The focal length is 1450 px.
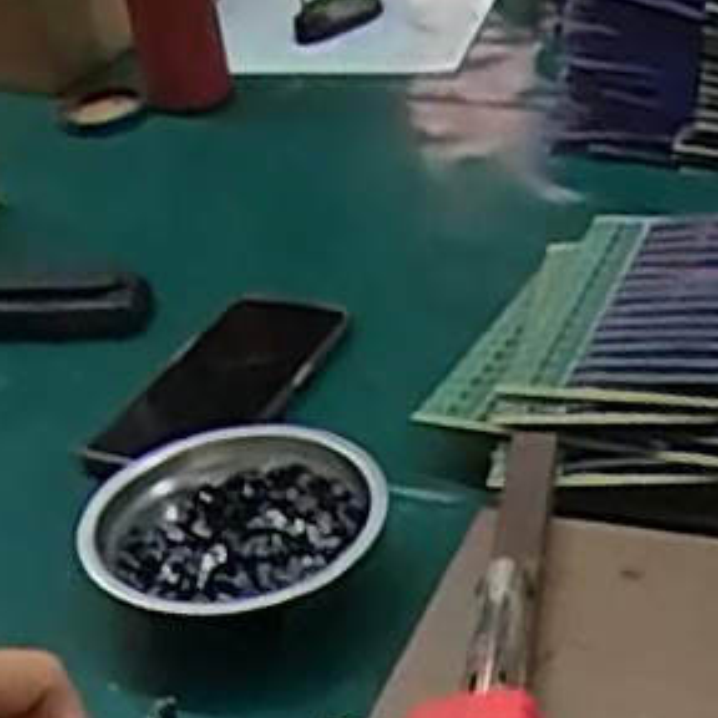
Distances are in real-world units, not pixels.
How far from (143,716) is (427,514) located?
0.17 meters

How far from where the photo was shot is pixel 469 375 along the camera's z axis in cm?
69.4

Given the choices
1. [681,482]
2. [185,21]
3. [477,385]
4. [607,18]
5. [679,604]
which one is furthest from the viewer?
[185,21]

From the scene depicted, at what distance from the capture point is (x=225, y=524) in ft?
2.13

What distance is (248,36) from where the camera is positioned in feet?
3.98

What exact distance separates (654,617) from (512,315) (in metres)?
0.24

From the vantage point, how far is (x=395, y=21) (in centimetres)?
121.9

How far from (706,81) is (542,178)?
0.13 metres

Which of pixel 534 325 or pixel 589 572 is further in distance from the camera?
pixel 534 325

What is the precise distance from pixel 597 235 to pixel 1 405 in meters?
0.42

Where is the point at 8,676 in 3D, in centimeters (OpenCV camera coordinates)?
(-10.9, 9.9, 45.7)

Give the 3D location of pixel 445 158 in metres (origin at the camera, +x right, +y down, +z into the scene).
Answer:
(0.062, -0.143, 1.041)

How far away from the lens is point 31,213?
1.01 m

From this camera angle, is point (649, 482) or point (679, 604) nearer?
point (679, 604)

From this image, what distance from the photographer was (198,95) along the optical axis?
1.12 metres

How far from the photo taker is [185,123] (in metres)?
1.08

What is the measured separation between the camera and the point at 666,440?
0.62 m

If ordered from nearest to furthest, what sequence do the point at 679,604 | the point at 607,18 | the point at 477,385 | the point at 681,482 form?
the point at 679,604 → the point at 681,482 → the point at 477,385 → the point at 607,18

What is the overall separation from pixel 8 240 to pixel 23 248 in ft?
0.05

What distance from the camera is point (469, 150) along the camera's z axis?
3.383 feet

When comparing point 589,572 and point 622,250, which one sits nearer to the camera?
point 589,572

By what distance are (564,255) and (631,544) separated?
225 mm

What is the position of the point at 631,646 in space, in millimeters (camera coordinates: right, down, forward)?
(100, 106, 526)
